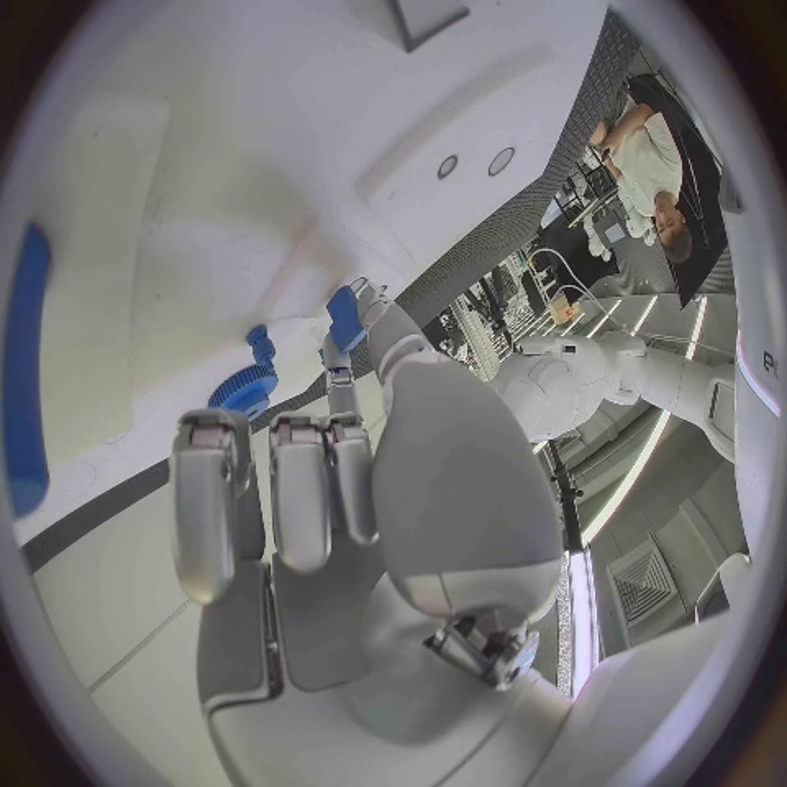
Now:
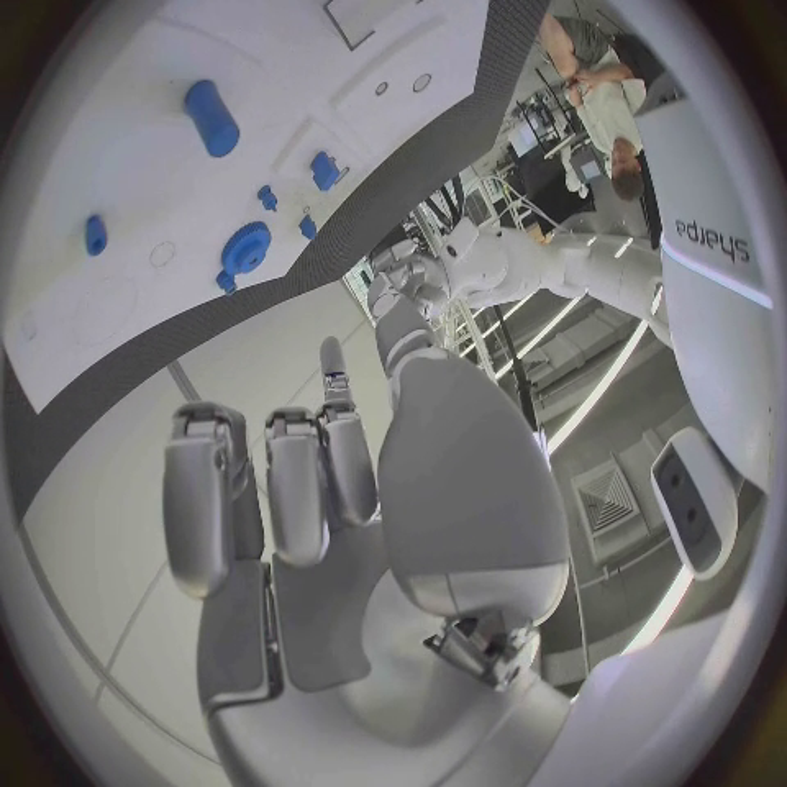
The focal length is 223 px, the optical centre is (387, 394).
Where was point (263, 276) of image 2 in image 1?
[276, 400]
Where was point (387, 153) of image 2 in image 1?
[436, 259]
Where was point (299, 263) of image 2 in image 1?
[322, 376]
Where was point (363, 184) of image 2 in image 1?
[402, 294]
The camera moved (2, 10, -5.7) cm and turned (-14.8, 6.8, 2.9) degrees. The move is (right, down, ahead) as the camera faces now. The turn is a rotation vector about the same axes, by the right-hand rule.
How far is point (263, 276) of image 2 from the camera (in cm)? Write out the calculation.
Same point in image 1: (276, 400)
Lens distortion: too large to triangulate
Depth by eye ≈ 31.2 cm
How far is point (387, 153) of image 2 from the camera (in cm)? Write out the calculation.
Same point in image 1: (436, 259)
Lens distortion: too large to triangulate
Depth by eye ≈ 23.9 cm
